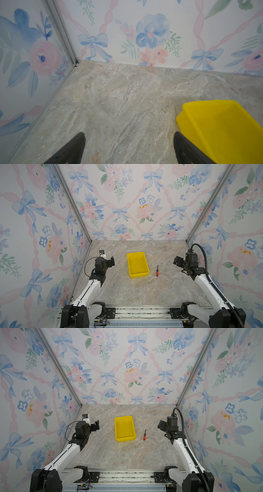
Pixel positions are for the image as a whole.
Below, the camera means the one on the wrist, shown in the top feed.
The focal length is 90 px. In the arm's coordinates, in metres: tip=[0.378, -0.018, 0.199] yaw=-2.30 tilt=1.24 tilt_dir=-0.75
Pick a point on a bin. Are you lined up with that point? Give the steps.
Bin: at (221, 127)
Spot straight below the gripper: (124, 162)
Error right in the image ≈ 0.312 m
Error up in the image ≈ 0.078 m
Image right, in the arm's axes = (cos(yaw), sin(yaw)) = (cos(-2.30), sin(-2.30)) = (-0.666, -0.746)
Image up, in the arm's axes = (-sin(yaw), cos(yaw)) = (0.746, -0.666)
Move = error right × image right + error up × image up = 0.312 × (-0.666, -0.746) + 0.078 × (0.746, -0.666) = (-0.150, -0.285) m
New position = tip + move = (0.378, -0.018) + (-0.150, -0.285) = (0.228, -0.303) m
Length of the move = √((-0.150)² + (-0.285)²) = 0.322 m
Lined up (within 0.02 m)? 0.322 ≥ 0.02, so no
